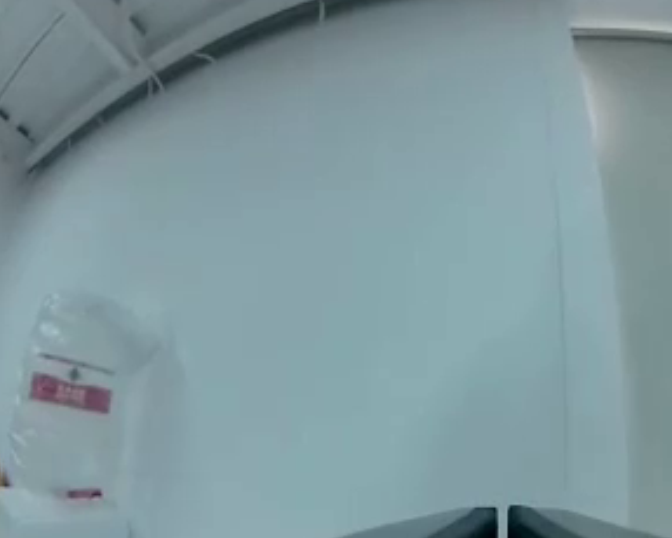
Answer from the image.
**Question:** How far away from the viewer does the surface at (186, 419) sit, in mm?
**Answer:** 879 mm.

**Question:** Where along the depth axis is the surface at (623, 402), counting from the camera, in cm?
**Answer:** 40.9 cm.

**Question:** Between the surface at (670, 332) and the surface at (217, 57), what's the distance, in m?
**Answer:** 2.498 m.

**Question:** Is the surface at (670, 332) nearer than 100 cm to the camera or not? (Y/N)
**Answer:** Y.

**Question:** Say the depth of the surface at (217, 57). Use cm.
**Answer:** 209.1 cm.

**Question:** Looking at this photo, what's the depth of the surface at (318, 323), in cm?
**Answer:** 79.3 cm.

